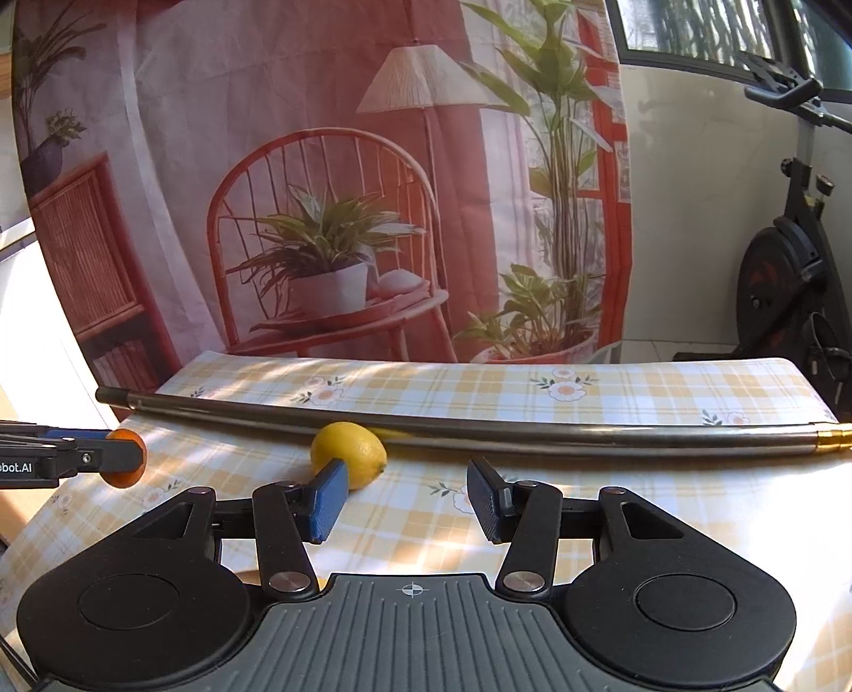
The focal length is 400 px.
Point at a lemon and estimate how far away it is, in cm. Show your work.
Pixel: (350, 443)
Edge pixels: (313, 438), (383, 471)
Size in the image = sqrt((383 - 313)^2 + (471 - 438)^2) = 77 px
True size ≈ 6.2 cm
Depth = focal length * true size / size in the image = 400 * 6.2 / 77 = 32.2 cm
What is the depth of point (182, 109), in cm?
46.2
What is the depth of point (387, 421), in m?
0.353
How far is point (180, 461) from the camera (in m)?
0.387
